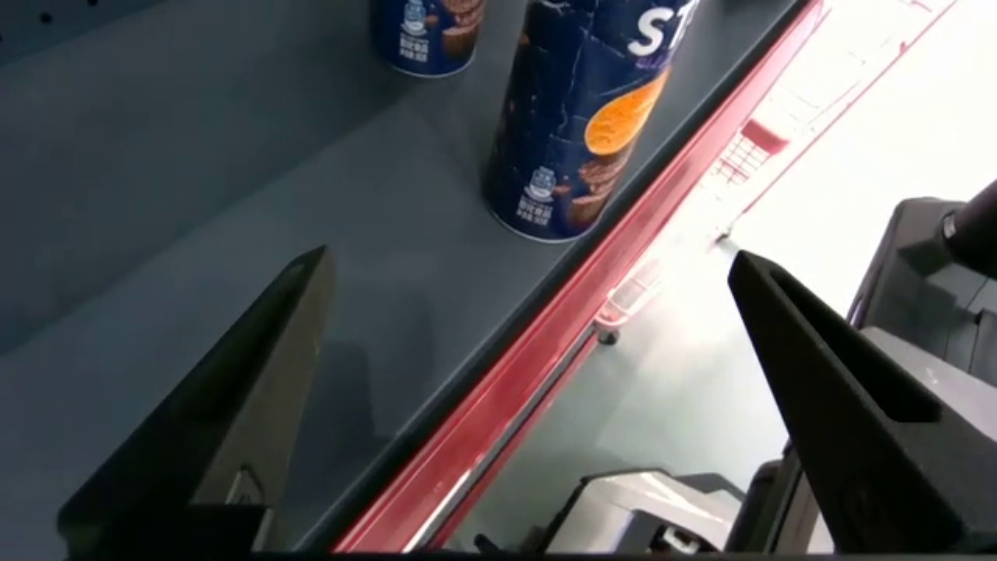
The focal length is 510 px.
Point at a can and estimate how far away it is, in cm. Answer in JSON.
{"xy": [597, 45], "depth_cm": 17.4}
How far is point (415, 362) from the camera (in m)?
0.216
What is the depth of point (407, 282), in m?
0.235
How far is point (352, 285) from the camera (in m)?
0.230
